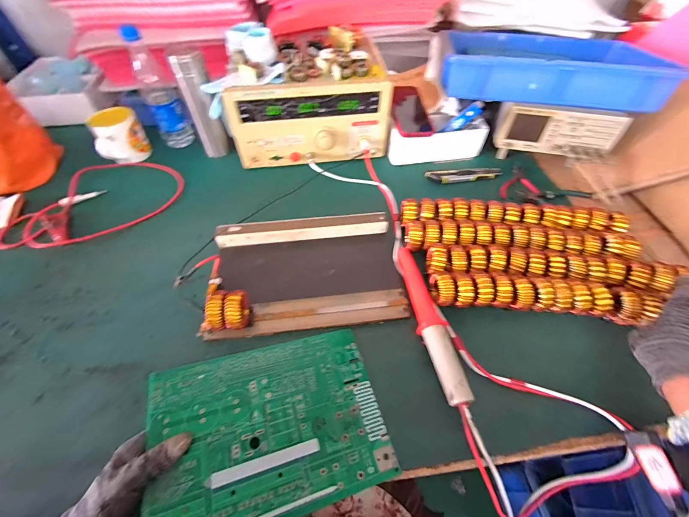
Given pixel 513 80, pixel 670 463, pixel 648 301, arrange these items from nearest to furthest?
1. pixel 670 463
2. pixel 648 301
3. pixel 513 80

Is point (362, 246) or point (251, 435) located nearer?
point (251, 435)

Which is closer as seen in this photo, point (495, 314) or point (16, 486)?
point (16, 486)

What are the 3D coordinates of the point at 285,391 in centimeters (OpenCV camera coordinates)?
(-7.3, 16.3, 36.3)

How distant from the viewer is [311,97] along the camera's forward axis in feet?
1.807

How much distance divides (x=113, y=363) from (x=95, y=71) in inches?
31.53

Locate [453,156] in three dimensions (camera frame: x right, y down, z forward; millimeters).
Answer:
(267, -249, 714)

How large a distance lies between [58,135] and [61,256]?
1.273 feet

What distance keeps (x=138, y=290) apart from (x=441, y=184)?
592 mm

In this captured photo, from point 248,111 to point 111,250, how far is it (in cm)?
33.8

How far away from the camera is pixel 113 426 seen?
0.354 meters

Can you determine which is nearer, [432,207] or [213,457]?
[213,457]

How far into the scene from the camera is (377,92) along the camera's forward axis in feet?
1.859

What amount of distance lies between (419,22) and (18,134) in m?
0.875

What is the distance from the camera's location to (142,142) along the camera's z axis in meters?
0.646

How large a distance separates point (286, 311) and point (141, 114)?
605mm

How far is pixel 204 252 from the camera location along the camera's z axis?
0.491m

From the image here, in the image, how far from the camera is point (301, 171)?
0.629 meters

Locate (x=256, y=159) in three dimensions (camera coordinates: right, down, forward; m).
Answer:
(-0.191, -0.214, 0.638)

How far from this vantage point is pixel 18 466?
1.059 ft

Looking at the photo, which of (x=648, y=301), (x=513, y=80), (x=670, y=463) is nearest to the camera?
(x=670, y=463)

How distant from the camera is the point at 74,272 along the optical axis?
0.466m

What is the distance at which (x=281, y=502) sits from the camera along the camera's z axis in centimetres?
29.5
